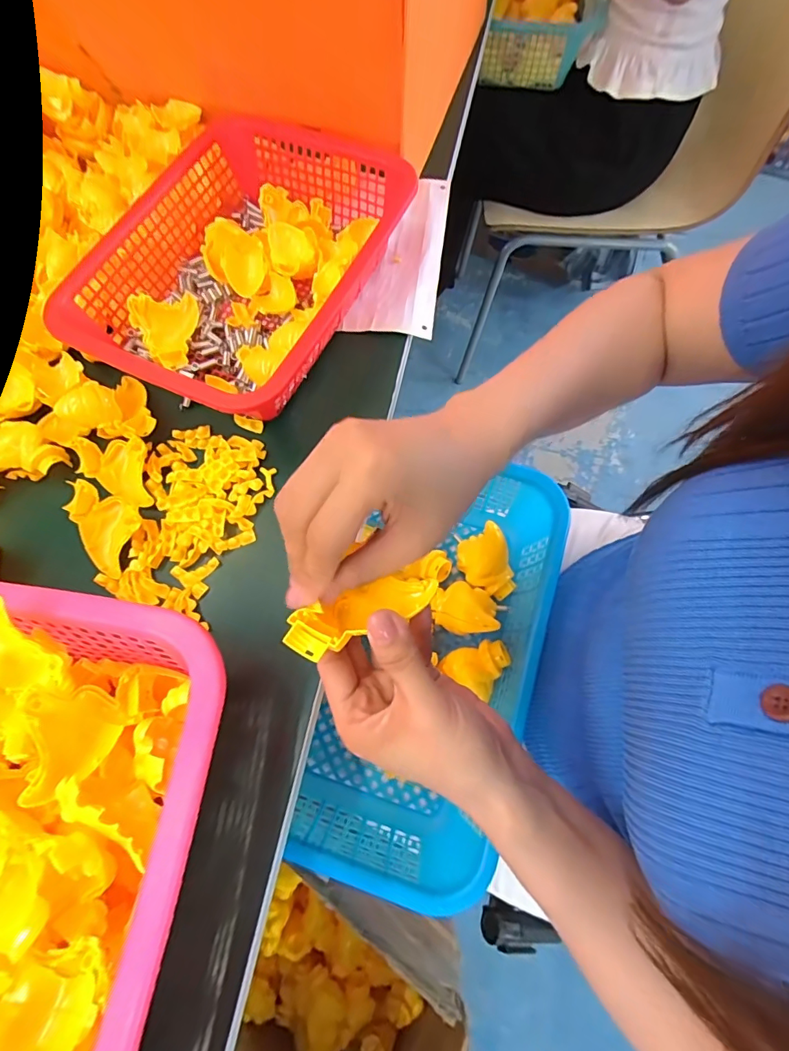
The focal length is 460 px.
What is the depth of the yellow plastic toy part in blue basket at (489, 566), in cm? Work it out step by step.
Opposite edges: (492, 520), (492, 597)
True span ≈ 7.2 cm
Span in the image = 597 − 520 = 77 px
Depth = focal length × true span ÷ span in the image = 460 × 7.2 ÷ 77 = 43.0 cm
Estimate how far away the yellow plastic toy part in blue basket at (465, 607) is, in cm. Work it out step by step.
Opposite edges: (430, 606), (497, 606)
True span ≈ 6.1 cm
Span in the image = 497 − 430 = 67 px
Depth = focal length × true span ÷ span in the image = 460 × 6.1 ÷ 67 = 41.9 cm
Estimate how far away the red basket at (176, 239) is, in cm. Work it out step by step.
Opposite edges: (309, 129), (150, 384)
True span ≈ 26.5 cm
Span in the image = √((309 − 150)² + (384 − 129)²) = 301 px
Depth = focal length × true span ÷ span in the image = 460 × 26.5 ÷ 301 = 40.5 cm
